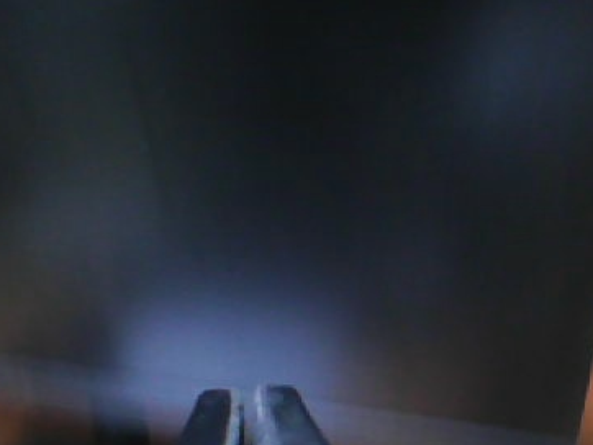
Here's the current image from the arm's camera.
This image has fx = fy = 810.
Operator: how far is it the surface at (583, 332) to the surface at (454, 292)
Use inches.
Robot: 2.3
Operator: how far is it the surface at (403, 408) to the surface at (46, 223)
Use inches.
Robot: 7.7
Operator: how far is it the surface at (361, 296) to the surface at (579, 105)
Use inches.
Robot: 4.9
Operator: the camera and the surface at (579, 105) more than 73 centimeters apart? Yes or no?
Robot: No.
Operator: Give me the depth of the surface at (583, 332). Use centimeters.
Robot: 36.1
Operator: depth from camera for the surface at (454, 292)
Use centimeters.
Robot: 36.3
